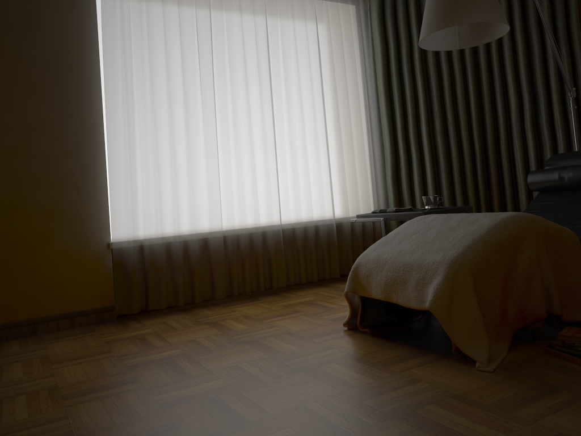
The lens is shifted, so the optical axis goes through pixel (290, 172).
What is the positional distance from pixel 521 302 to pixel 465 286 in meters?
0.33

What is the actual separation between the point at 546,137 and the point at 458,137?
62 cm

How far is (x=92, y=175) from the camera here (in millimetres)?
3075

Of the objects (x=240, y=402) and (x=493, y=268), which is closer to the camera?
(x=240, y=402)

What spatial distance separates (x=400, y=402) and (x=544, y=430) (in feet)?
1.31

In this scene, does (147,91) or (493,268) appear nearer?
(493,268)

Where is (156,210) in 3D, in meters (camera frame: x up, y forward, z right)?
(-0.23, 3.14, -0.84)

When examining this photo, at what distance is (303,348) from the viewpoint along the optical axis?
216 centimetres

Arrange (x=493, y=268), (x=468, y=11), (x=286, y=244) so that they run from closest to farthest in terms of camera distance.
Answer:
(x=493, y=268), (x=468, y=11), (x=286, y=244)

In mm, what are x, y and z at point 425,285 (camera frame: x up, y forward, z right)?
(-434, 1928, 518)

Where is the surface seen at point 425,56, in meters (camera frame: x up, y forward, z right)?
(0.93, 4.00, 1.08)

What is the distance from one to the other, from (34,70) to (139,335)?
5.46ft

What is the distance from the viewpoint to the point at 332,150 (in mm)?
3900

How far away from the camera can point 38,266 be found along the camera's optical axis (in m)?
2.89

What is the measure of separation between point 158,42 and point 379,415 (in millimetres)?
2658

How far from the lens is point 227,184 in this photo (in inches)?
134

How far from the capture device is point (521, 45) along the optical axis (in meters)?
3.80

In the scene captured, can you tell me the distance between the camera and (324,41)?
394 centimetres

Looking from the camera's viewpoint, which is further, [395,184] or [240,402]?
[395,184]

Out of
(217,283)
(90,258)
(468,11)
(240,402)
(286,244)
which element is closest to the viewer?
(240,402)

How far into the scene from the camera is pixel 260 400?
5.35 ft

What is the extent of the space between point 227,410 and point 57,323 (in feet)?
5.78

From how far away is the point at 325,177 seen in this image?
3.81 m
